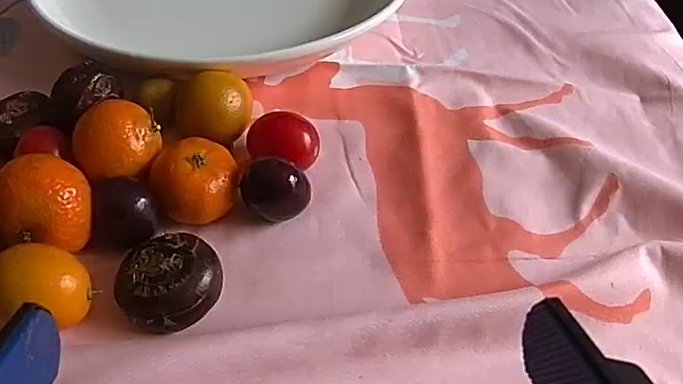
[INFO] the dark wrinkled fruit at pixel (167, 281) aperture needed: 4 cm
